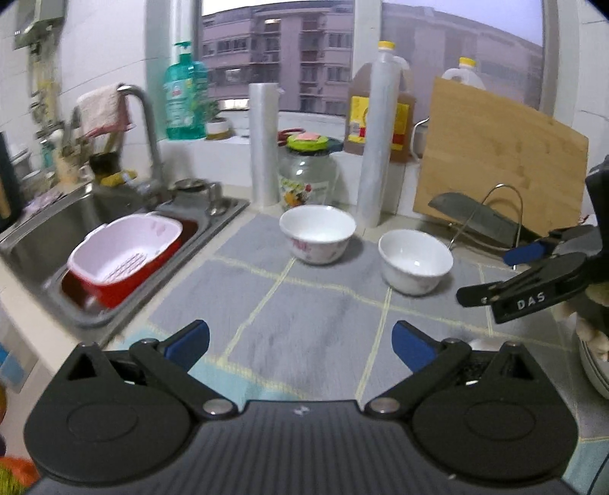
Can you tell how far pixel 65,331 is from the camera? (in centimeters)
27.4
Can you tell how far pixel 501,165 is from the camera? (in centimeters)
38.4
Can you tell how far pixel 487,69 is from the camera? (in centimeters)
40.9
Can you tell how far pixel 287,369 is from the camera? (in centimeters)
26.9
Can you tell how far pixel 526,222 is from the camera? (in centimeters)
39.0
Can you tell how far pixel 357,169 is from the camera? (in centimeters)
54.6
